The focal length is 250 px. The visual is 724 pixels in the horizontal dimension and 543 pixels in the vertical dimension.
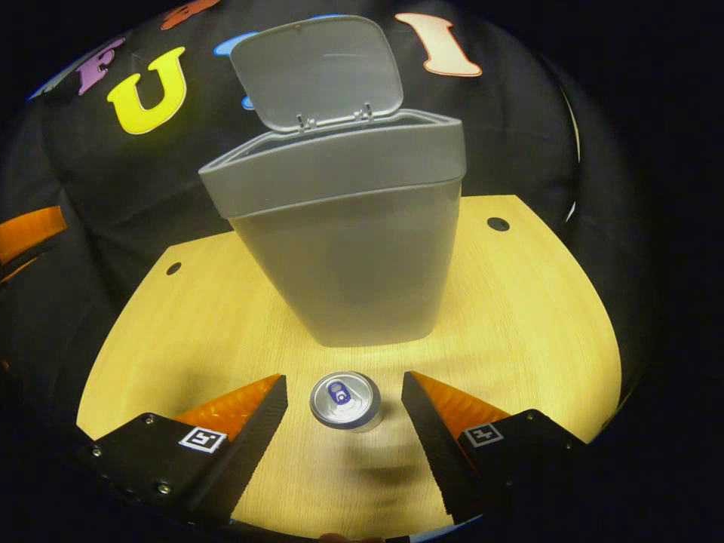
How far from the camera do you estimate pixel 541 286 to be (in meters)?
0.340

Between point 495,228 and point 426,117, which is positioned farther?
point 495,228

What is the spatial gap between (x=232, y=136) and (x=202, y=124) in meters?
0.103

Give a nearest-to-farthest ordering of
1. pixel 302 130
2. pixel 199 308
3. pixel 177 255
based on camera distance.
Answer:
pixel 302 130
pixel 199 308
pixel 177 255

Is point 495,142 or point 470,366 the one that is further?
point 495,142

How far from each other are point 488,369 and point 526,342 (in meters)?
0.080

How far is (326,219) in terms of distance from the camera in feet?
0.536

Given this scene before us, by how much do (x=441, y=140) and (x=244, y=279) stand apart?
0.449 m

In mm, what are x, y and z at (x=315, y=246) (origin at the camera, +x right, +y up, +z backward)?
(-35, 22, -182)

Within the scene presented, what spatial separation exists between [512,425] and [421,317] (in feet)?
0.672

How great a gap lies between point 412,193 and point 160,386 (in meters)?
0.499

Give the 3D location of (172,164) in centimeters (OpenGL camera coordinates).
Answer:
(-51.5, 34.4, -44.9)

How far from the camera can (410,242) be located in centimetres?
18.4

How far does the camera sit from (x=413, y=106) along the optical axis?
451mm

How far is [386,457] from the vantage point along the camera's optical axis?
0.193m

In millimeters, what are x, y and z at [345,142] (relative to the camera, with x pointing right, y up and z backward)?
(-8, 84, -122)

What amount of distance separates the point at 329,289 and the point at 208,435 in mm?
176

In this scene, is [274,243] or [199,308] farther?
[199,308]

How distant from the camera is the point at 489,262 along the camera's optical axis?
401 mm

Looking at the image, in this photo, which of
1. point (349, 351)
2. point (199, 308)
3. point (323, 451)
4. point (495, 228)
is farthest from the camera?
point (495, 228)

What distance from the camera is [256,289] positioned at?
0.425m

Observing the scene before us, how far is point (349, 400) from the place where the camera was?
14.4cm

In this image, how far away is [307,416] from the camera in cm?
24.2
